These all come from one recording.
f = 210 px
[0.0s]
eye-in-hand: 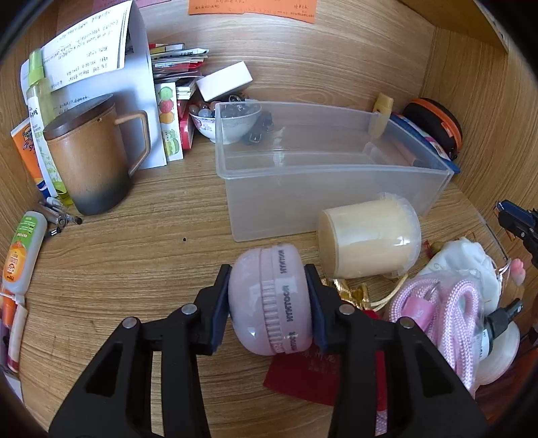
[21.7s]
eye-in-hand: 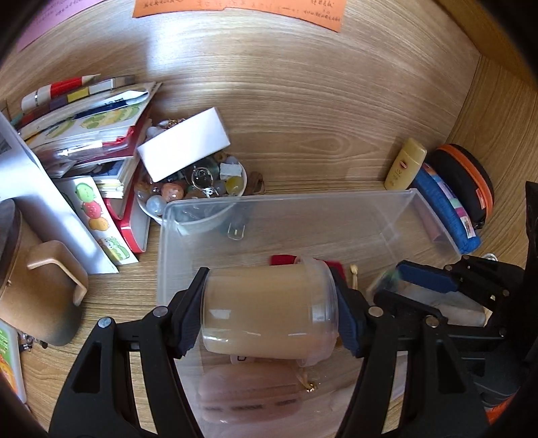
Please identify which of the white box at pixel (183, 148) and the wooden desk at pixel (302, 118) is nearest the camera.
white box

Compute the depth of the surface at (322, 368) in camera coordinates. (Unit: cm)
13.7

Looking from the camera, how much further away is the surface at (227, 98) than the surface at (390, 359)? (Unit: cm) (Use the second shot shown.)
14.0

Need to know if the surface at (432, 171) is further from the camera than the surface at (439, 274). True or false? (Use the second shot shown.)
true

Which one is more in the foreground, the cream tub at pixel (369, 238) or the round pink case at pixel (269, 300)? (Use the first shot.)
round pink case

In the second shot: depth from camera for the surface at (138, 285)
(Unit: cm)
16.0

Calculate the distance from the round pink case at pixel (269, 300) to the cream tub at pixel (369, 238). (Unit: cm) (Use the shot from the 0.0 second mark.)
7.7

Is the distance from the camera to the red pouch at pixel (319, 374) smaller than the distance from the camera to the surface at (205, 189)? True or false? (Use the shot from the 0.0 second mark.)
true

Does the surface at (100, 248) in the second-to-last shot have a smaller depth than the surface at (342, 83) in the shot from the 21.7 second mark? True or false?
true

